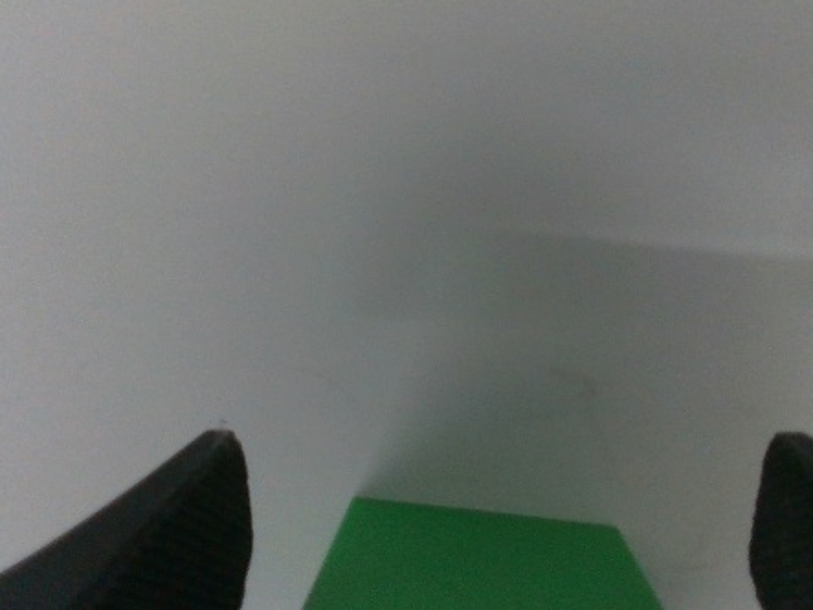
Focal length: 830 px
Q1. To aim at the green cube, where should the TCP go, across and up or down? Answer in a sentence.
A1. The sideways and vertical offset from the gripper's axis to the green cube is 1 mm to the left and 26 mm down.

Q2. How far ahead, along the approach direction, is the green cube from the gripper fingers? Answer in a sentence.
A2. The approach depth from the fingertips to the green cube is about 18 mm.

